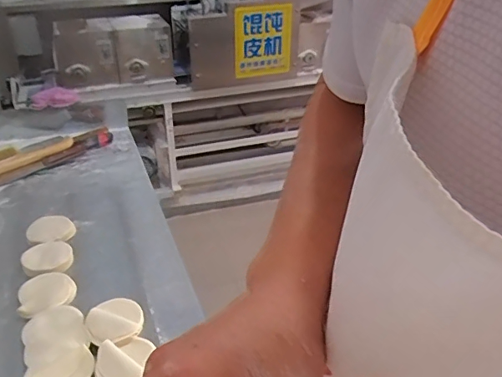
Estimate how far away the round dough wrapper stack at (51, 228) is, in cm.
97.4
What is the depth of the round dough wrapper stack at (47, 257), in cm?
88.9
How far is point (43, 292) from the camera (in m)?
0.79
